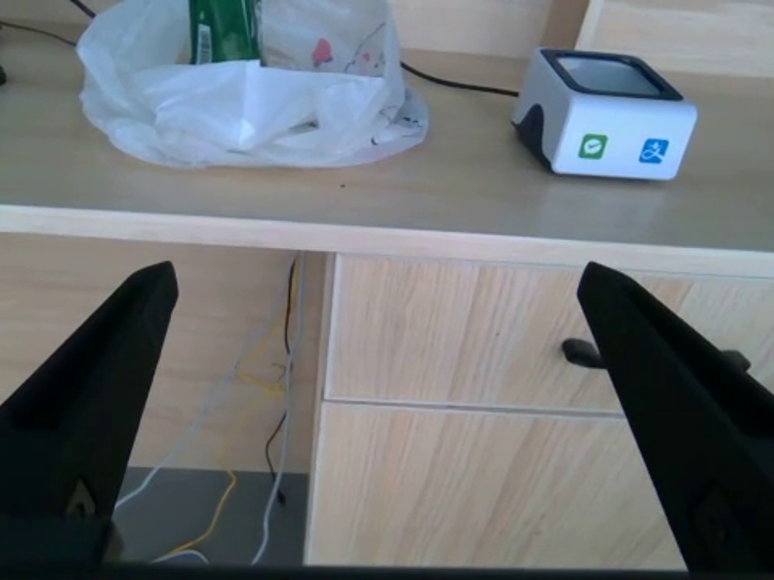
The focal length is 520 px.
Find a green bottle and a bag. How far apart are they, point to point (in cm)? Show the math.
Green bottle: pixel (231, 33), depth ≈ 42.3 cm
Bag: pixel (320, 110), depth ≈ 27.9 cm
Difference in the image plane ≈ 14.1 cm
Depth difference = 42.3 − 27.9 = 14.4 cm
Straight-line distance = √(difference in the image plane² + depth difference²) = √(14.1² + 14.4²) = 20.2 cm
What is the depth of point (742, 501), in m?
0.075
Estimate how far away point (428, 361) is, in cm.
36.6
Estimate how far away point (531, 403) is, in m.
0.395
